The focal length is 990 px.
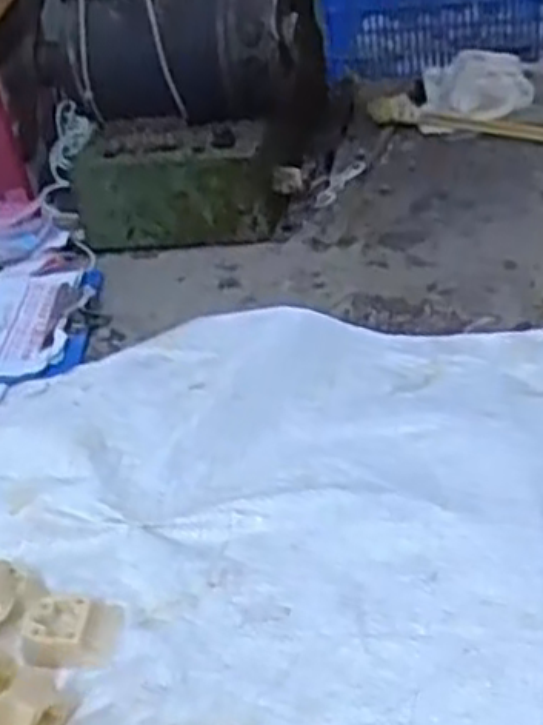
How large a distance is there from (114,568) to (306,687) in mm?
129

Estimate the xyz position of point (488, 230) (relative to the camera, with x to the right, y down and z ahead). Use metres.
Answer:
(0.154, -0.091, 0.724)

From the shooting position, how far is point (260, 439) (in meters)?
0.564

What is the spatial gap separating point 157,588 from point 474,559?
154 millimetres

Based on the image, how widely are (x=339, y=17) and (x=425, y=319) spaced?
61.36 inches

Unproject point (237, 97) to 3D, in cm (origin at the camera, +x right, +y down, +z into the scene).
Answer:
(-2.4, -18.7, 76.8)

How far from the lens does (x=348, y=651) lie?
0.423m

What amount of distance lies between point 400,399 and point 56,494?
0.661 ft

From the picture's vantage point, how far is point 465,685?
39.6cm

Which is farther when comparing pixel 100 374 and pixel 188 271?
pixel 188 271

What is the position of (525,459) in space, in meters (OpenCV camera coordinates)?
(0.132, 0.050, 0.508)

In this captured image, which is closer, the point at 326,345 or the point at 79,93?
the point at 326,345

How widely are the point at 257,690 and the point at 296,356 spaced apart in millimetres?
233

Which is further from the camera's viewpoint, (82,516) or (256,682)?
(82,516)

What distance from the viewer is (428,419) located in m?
0.551

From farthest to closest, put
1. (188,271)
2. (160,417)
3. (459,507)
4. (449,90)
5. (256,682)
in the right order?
(449,90) > (188,271) > (160,417) > (459,507) > (256,682)

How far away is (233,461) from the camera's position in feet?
1.809

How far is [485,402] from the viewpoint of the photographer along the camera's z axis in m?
0.555

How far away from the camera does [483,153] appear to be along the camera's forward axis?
835mm

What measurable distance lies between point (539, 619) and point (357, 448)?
15.4cm

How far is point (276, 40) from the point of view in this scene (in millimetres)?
743

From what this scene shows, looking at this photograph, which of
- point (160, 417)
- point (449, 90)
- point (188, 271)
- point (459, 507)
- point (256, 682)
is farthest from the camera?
point (449, 90)

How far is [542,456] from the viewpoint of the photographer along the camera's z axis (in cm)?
50.8
